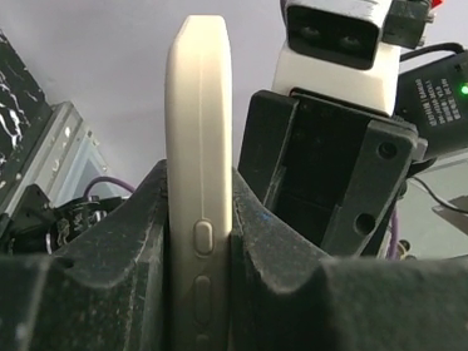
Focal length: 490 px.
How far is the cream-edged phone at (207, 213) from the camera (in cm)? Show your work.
True size ~ 1.2 cm
Opposite edges: (170, 213), (231, 213)
Apparent size = 231 - 170 = 61 px
Distance from the camera = focal length * true size / apparent size = 490 * 1.2 / 61 = 9.6 cm
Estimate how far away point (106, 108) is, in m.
0.81
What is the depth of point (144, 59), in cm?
74.4
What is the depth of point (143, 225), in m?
0.09
